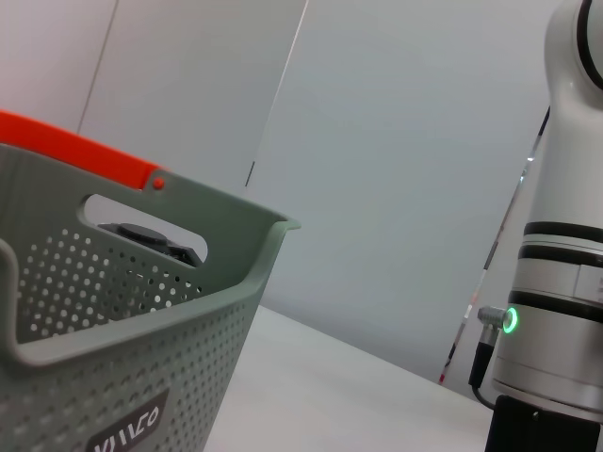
- Please tell me the depth of point column 134, row 339 as seen from the camera.
- Approx. 20.3 centimetres
- Please tell me the depth of point column 196, row 91 as seen from the camera.
- Approx. 93.1 centimetres
- Please tell me the depth of point column 16, row 233 as seen from the camera.
- Approx. 45.6 centimetres
- Please tell me the depth of point column 214, row 211 as seen from the camera.
- Approx. 42.5 centimetres
